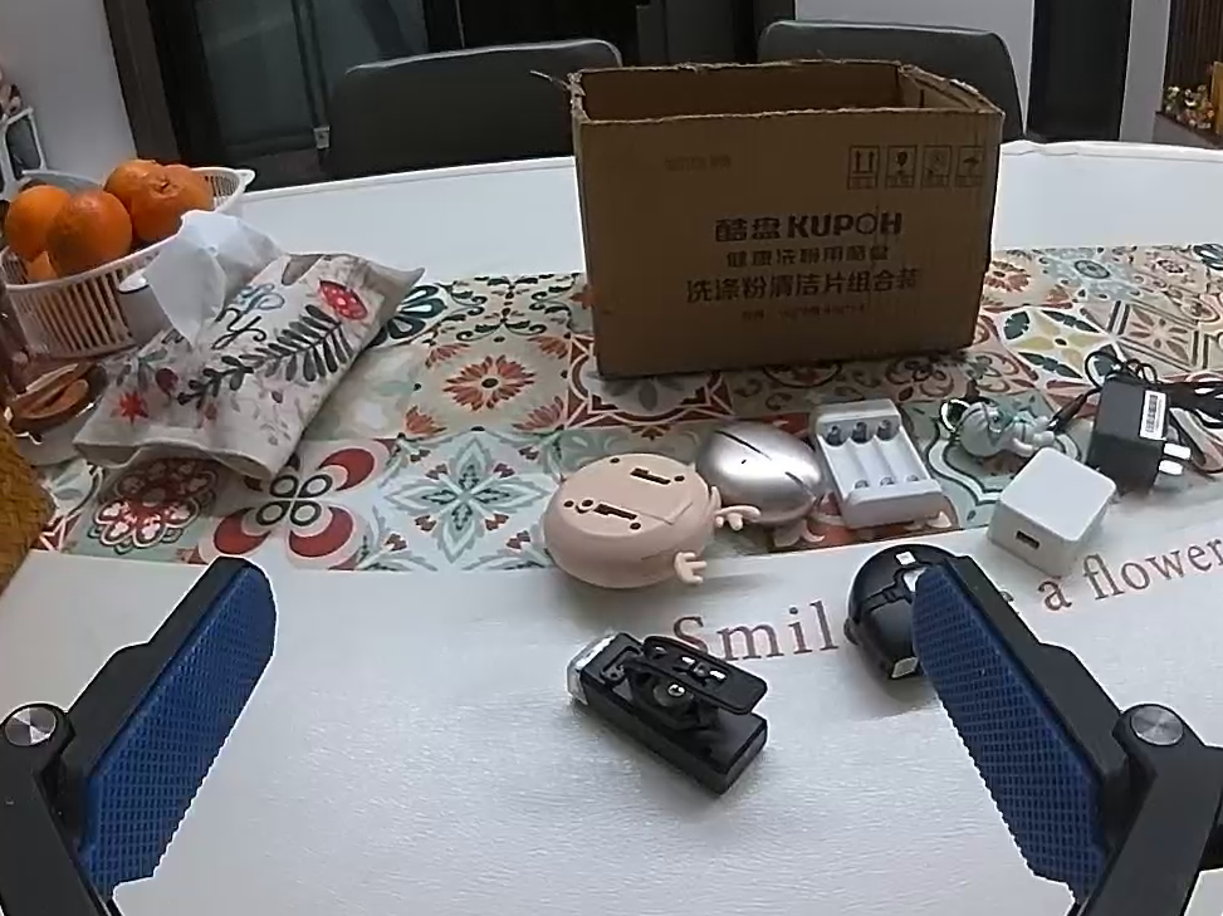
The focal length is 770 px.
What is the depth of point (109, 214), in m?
0.491
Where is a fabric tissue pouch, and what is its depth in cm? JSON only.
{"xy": [250, 357], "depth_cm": 38.5}
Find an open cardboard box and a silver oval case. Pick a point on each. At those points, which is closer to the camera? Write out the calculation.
Open cardboard box: at (791, 219), depth ~ 37.8 cm
Silver oval case: at (759, 474), depth ~ 32.2 cm
Comparison: 32.2 < 37.8
Answer: silver oval case
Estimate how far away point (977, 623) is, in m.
0.086
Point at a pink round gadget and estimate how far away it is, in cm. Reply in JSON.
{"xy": [630, 518], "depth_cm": 29.7}
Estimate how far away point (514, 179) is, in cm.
76.8
